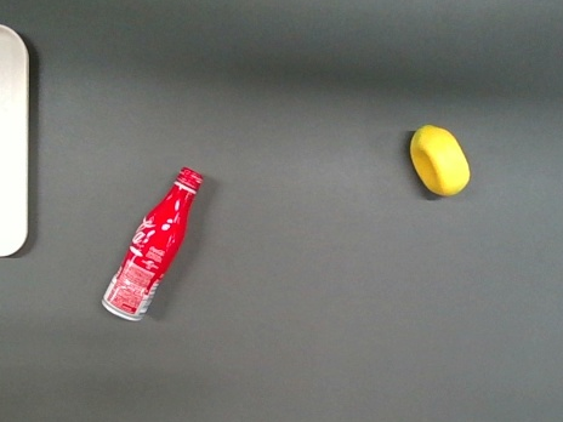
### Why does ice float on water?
Ice is less dense than liquid water, so it floats.

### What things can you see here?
A red bottle, a yellow lemon-like object, and part of a white object with rounded corners.

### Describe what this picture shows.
A red and white bottle lies on a plain grey surface, with a yellow lemon-like object to the right and the edge of a white object at the left.

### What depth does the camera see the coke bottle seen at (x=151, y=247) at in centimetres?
The coke bottle seen at (x=151, y=247) sits about 52.8 cm away.

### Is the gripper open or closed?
Can't tell, no gripper is visible

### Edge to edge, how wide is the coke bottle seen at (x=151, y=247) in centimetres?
5.3 cm wide.

